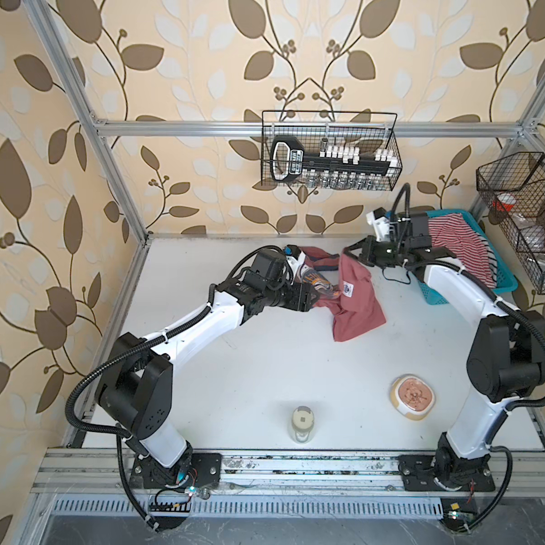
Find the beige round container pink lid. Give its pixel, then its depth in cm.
(413, 396), 84.0 cm
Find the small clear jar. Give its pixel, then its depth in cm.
(302, 426), 72.5 cm
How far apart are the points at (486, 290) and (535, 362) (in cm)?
12.5
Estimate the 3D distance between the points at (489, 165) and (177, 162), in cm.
87.5
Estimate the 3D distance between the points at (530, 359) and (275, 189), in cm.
82.7
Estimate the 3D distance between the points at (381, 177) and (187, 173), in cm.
59.6
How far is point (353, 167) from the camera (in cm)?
84.1
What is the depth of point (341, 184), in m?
0.90
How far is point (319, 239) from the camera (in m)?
1.22
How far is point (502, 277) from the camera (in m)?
1.00
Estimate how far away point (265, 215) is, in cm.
119.5
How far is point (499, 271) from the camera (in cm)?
101.6
